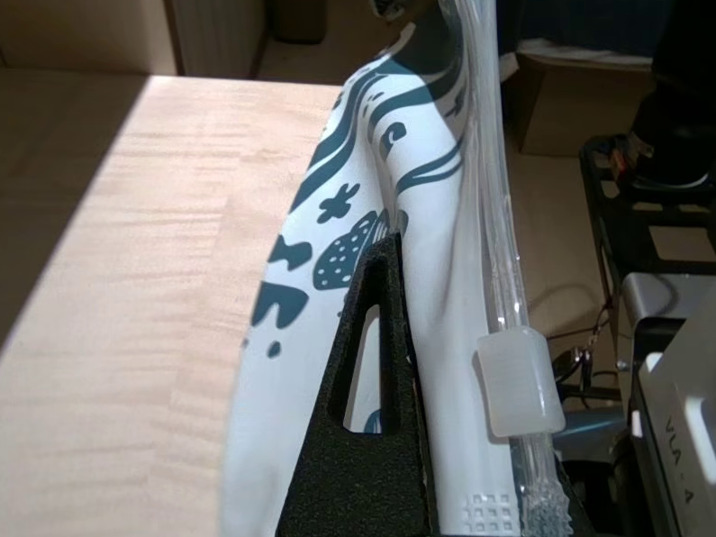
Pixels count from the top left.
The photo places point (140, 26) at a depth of 1.3 ft.
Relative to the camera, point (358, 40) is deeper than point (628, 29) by 2.3 ft.
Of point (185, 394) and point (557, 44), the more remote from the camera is point (557, 44).
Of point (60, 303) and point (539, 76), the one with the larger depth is point (539, 76).
